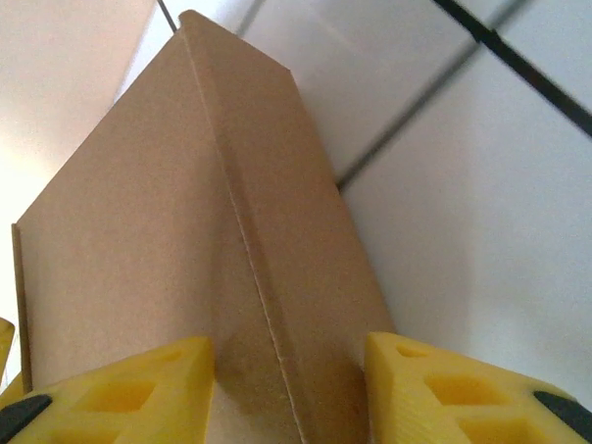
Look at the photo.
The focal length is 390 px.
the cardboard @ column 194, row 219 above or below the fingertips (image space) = Above
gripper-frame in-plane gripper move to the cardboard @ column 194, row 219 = Left by 2.5 cm; up by 2.4 cm
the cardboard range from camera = 10.4 cm
